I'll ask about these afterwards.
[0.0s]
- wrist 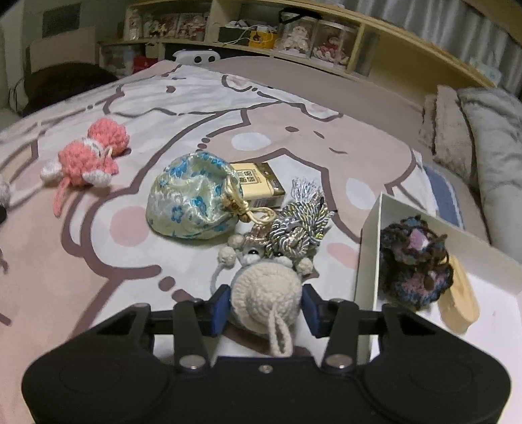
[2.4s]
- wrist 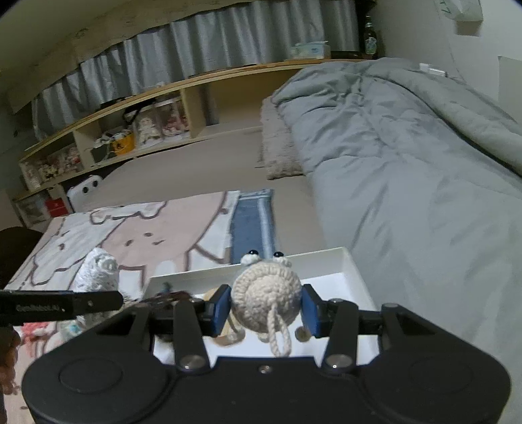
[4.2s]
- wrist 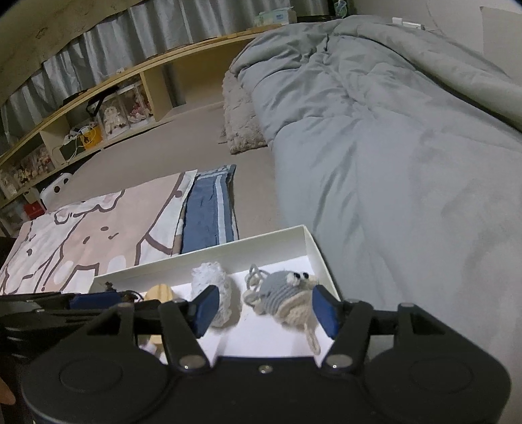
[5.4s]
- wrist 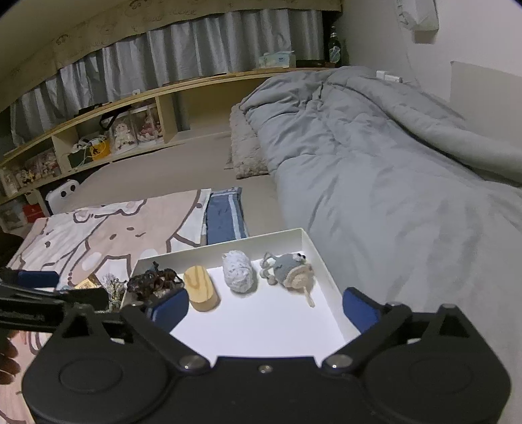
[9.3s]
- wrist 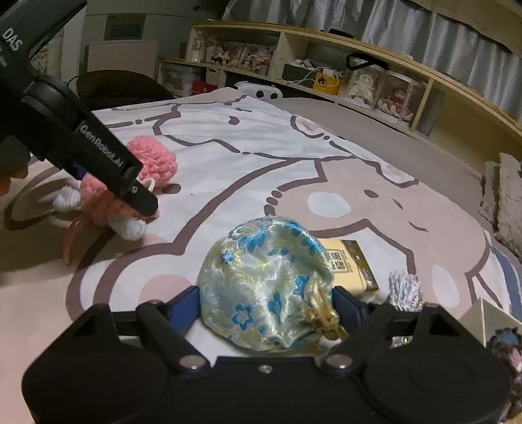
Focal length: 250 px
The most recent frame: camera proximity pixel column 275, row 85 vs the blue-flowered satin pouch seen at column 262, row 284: the blue-flowered satin pouch seen at column 262, row 284
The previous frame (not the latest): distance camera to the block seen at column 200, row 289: 14.8 in
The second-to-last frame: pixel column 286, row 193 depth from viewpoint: 21.9 in
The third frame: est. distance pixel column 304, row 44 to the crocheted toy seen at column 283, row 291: 24.3 in
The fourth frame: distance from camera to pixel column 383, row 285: 9.9 in
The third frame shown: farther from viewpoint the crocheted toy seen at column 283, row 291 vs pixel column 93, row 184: pixel column 93, row 184
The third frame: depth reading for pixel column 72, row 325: 3.8 in
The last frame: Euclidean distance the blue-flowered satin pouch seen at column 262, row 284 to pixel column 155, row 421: 3.7 in
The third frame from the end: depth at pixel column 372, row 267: 7.9 in
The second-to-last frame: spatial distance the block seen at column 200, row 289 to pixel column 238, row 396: 14.0 in
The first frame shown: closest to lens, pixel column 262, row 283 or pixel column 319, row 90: pixel column 262, row 283
